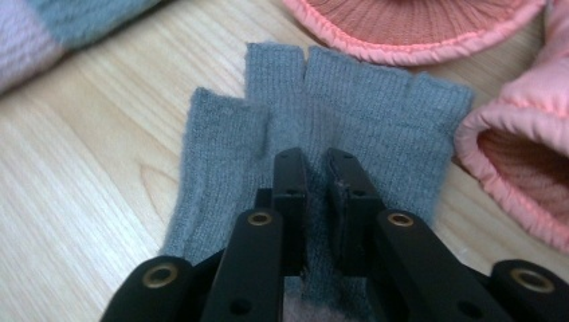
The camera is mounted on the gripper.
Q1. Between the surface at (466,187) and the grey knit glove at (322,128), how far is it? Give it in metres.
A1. 0.065 metres

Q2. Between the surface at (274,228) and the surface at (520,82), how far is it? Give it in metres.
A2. 0.085 metres

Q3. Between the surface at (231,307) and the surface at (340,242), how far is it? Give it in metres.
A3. 0.037 metres

